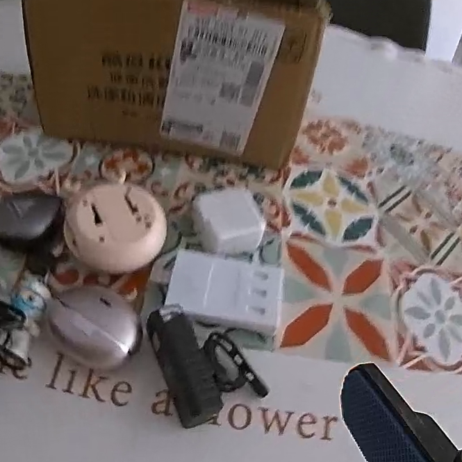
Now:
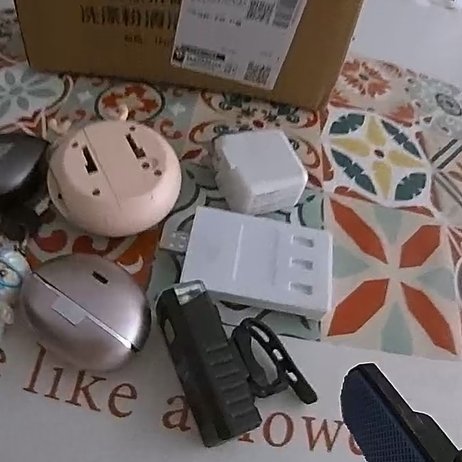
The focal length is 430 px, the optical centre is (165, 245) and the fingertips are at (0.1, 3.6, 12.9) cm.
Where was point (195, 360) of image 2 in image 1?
[175, 364]
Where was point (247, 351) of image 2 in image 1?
[213, 356]
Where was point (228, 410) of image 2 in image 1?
[202, 402]
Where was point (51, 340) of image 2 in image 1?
[69, 347]
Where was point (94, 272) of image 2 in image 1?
[100, 298]
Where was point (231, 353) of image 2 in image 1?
[202, 359]
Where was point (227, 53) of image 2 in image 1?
[204, 124]
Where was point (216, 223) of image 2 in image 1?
[192, 263]
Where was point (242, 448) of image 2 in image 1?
[212, 430]
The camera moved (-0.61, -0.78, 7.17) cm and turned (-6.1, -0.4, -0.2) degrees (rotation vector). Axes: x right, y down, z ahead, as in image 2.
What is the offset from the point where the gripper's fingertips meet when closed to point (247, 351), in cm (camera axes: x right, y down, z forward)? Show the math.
In image 1: (213, 356)
Lens distortion: small
Without the rotation = (213, 356) rotated by (6.1, 0.4, 0.2) degrees = (215, 309)
Parallax in y = 309 − 351 = -42 px
Pixels from centre = 309 − 245 = 64 px
Depth = (focal length × move down − pixels from centre × move ahead) ÷ parallax = (430 × (-0.78) − 64 × 7.17) ÷ (-42) = (-335.4 − 458.88) ÷ (-42) = -794.28 ÷ (-42) = 18.9 cm
Right of the camera ≈ 3.7 cm
Down from the camera ≈ 4.8 cm
Offset = (right, down, depth) − fingertips = (3.7, 4.8, 18.9) − (0.1, 3.6, 12.9) = (3.6, 1.2, 6.0) cm
Would closing now pinch that exact spot? no
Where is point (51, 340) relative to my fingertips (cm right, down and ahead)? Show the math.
In image 1: (69, 347)
Lens distortion: small
Without the rotation = (69, 347) rotated by (6.1, 0.4, 0.2) degrees = (74, 299)
Parallax in y = 299 − 340 = -41 px
Pixels from centre = 299 − 245 = 54 px
Depth = (focal length × move down − pixels from centre × move ahead) ÷ parallax = (430 × (-0.78) − 54 × 7.17) ÷ (-41) = (-335.4 − 387.18) ÷ (-41) = -722.58 ÷ (-41) = 17.6 cm
Right of the camera ≈ -4.9 cm
Down from the camera ≈ 4.0 cm
Offset = (right, down, depth) − fingertips = (-4.9, 4.0, 17.6) − (0.1, 3.6, 12.9) = (-5.0, 0.4, 4.7) cm
Would closing now pinch that exact spot? no
